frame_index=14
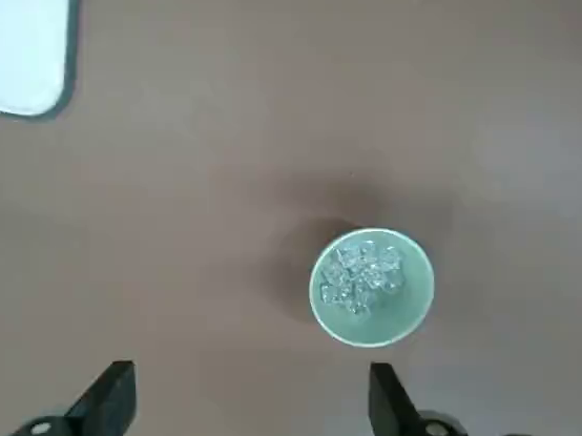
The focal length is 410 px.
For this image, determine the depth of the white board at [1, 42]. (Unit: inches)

about 14.9 inches

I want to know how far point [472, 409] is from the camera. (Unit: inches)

about 18.8 inches

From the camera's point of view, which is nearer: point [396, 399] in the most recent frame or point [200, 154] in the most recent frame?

point [396, 399] in the most recent frame

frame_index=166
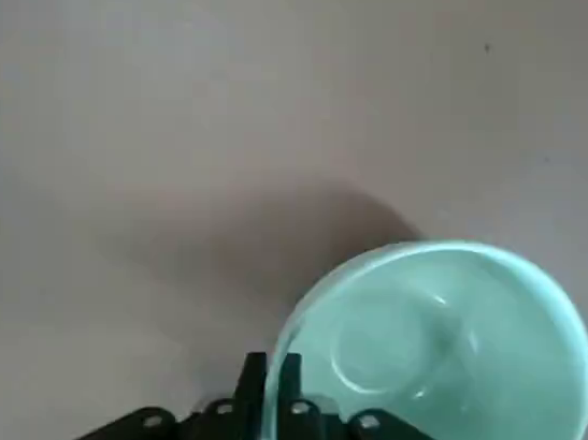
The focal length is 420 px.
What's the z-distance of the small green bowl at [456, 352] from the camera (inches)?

about 7.0 inches

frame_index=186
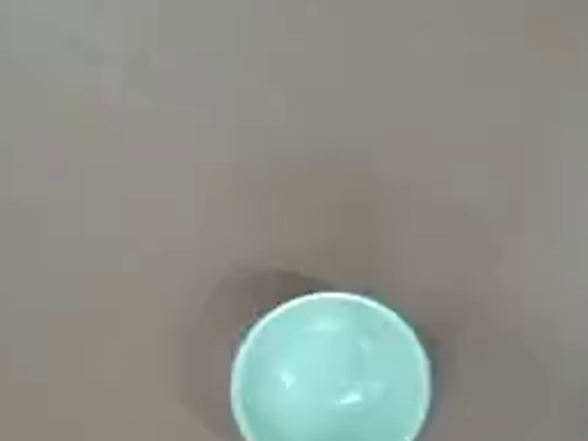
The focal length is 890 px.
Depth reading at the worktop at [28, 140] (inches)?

about 22.5 inches

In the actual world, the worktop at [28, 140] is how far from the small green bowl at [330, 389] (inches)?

about 9.8 inches

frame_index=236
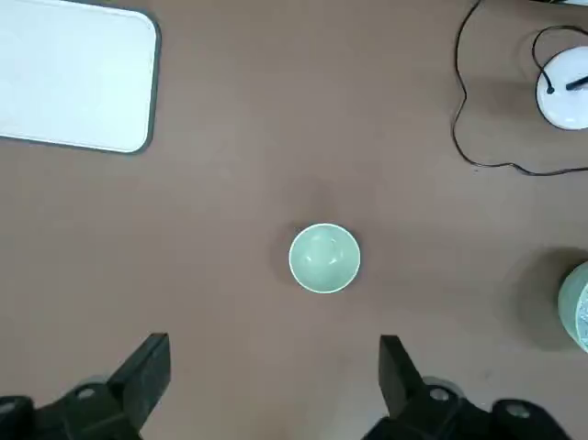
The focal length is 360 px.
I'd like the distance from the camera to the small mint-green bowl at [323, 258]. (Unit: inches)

about 25.4 inches

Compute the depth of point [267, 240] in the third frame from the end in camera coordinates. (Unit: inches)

about 7.1 inches

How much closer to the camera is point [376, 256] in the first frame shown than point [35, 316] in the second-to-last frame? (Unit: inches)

6.3 inches

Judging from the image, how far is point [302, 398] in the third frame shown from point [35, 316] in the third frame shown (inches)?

about 7.2 inches

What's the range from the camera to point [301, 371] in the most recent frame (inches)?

about 26.7 inches

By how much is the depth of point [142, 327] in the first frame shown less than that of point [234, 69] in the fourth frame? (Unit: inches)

7.1 inches

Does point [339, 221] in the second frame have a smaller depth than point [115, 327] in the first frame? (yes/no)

yes

